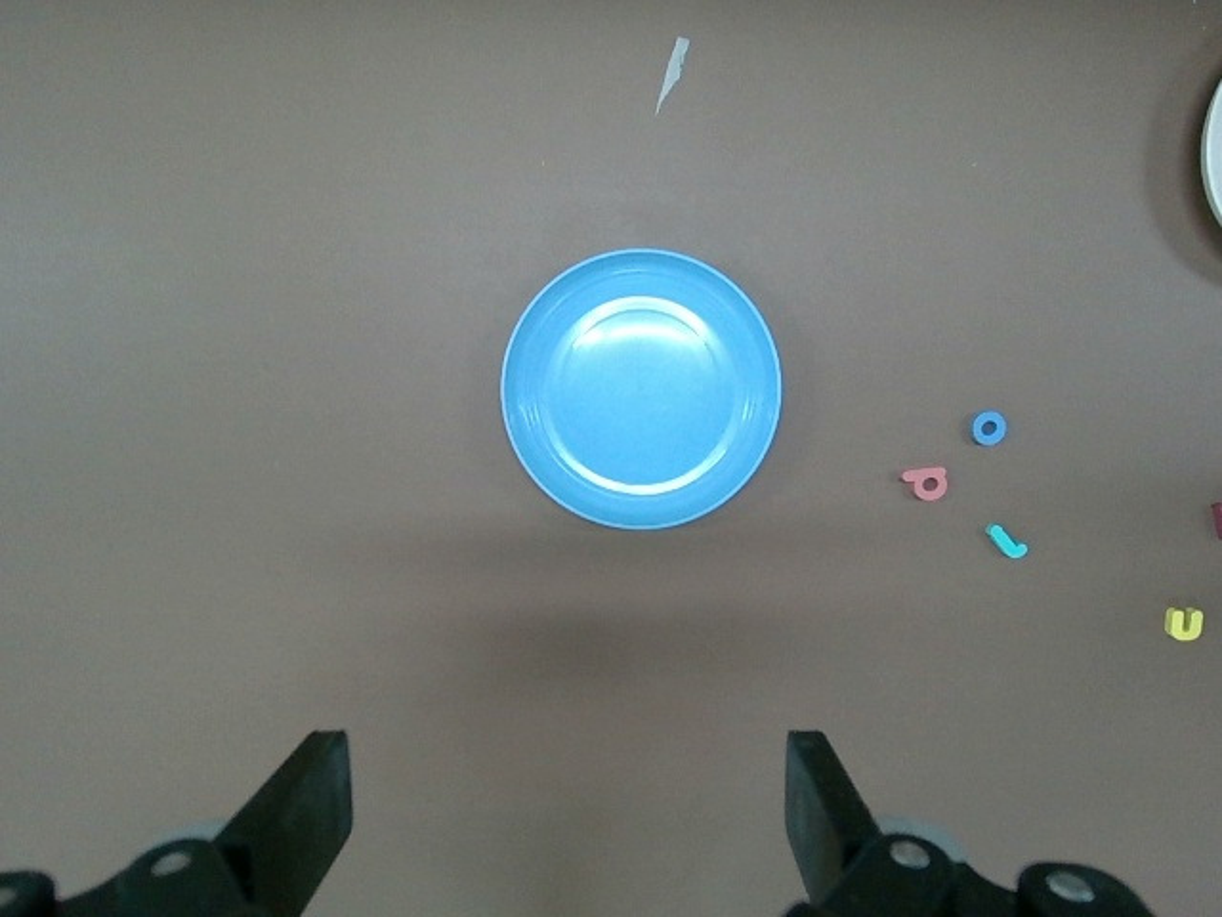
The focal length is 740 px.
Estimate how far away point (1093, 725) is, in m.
0.57
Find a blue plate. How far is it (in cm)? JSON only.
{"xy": [642, 363], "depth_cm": 53.8}
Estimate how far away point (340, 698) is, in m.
0.57
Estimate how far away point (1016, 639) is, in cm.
56.7
